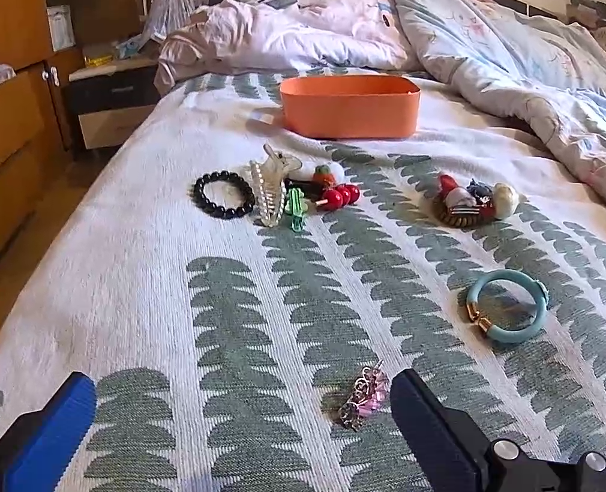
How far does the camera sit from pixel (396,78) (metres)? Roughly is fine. 0.55
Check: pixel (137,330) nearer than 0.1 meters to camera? no
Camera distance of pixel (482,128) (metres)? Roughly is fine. 0.59
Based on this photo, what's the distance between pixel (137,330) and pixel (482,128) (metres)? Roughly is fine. 0.64
